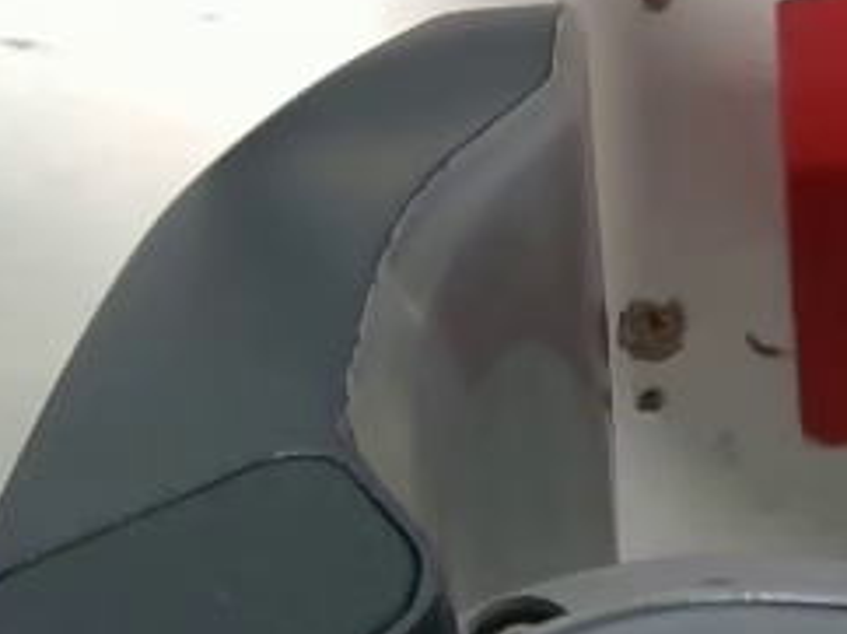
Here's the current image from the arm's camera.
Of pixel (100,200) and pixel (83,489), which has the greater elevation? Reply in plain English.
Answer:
It's pixel (83,489).
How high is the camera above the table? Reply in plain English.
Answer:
It's 15.7cm up.
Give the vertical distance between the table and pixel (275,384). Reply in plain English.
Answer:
Its height is 9.9cm.
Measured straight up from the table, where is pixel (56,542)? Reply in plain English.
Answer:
It's 11.0cm up.
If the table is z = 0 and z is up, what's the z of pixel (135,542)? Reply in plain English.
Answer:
Its height is 11.0cm.
